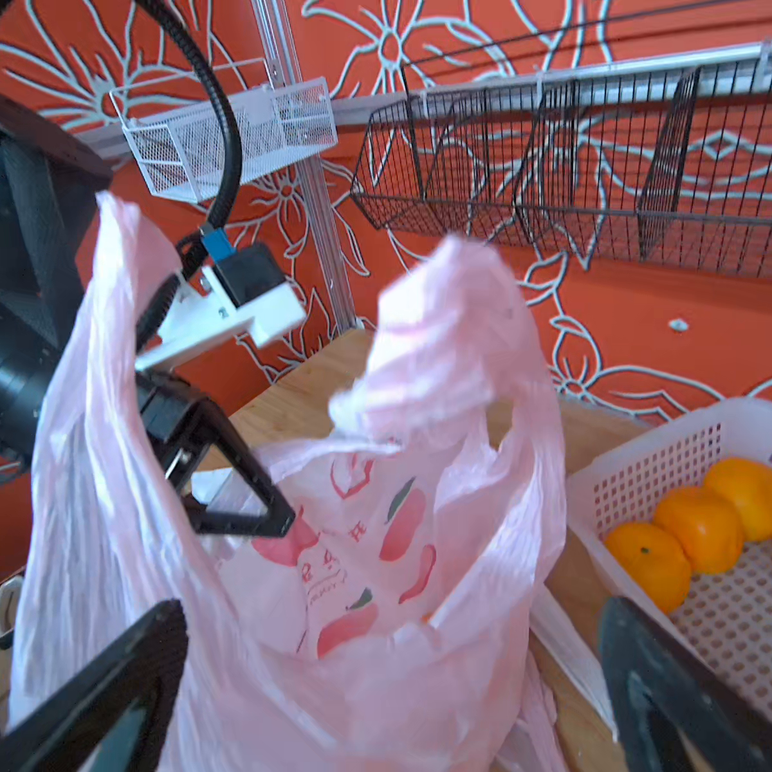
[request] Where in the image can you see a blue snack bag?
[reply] Blue snack bag not visible
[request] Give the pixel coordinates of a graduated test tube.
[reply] No graduated test tube in view
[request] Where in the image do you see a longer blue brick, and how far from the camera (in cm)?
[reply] No longer blue brick visible
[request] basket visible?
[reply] Yes
